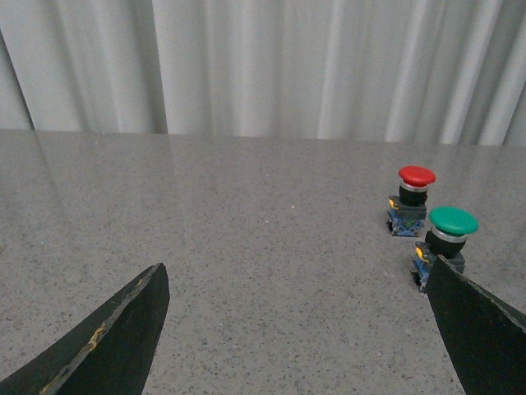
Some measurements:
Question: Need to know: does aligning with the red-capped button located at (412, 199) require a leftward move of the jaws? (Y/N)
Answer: N

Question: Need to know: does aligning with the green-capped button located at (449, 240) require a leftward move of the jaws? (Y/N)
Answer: N

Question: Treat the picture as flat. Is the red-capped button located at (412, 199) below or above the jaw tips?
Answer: above

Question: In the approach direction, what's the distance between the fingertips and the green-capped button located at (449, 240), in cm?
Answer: 14 cm

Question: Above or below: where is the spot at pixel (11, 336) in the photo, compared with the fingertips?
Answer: below

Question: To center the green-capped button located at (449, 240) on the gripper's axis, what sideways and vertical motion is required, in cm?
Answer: 15 cm to the right; 10 cm down

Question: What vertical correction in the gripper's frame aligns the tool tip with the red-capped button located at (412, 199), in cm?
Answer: 11 cm down

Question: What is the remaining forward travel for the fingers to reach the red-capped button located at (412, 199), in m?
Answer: 0.24 m

